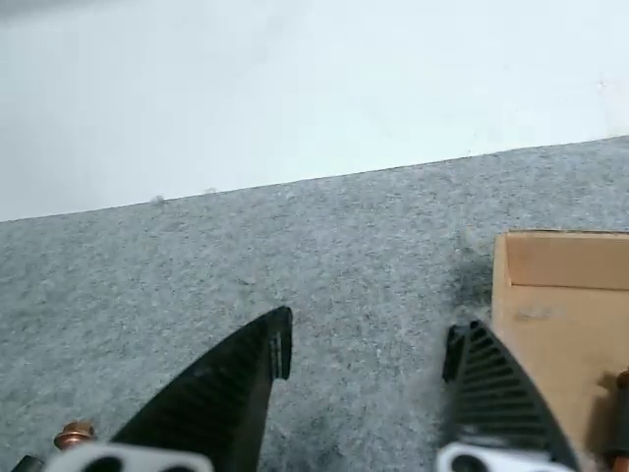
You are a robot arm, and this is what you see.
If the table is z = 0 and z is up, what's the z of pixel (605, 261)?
Roughly 22 mm.
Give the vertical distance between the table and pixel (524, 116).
Roughly 31 mm.
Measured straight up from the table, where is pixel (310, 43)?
Roughly 129 mm.
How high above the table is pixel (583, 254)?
Roughly 27 mm.
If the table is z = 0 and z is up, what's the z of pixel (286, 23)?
Roughly 148 mm.
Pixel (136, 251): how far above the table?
Roughly 0 mm.
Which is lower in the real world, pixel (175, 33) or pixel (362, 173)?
Pixel (362, 173).
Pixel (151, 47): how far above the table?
Roughly 149 mm.
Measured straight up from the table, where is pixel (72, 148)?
Roughly 70 mm.
